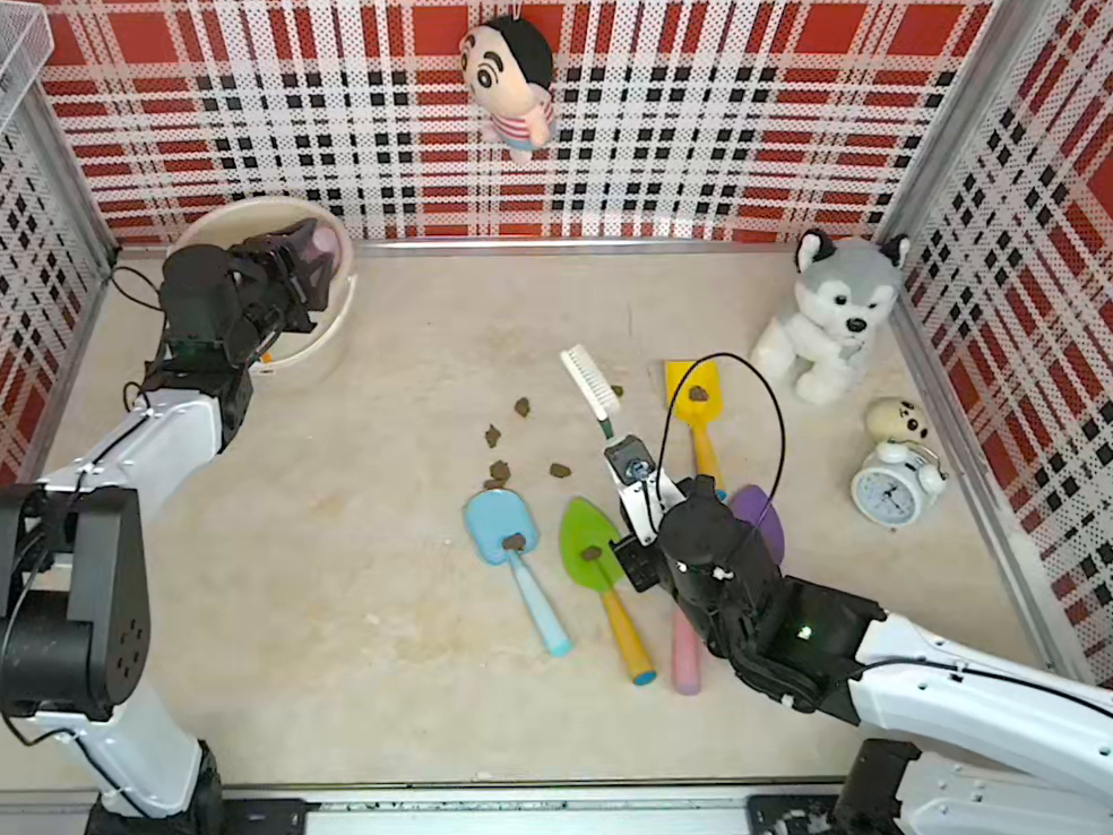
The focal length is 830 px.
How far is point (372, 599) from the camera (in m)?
0.902
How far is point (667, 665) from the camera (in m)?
0.838
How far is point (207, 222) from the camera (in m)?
1.019
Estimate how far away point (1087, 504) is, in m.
0.892
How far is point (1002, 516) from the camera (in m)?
1.001
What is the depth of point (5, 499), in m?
0.491
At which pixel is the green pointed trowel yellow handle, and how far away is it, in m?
(587, 548), 0.935 m
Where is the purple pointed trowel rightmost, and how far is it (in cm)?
(752, 505), 96.7 cm
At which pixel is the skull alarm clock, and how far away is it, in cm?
(890, 488), 91.8 cm
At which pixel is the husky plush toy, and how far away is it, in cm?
(843, 291), 93.1 cm
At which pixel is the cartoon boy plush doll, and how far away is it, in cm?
(507, 67), 92.1 cm
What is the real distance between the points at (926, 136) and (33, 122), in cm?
118.0
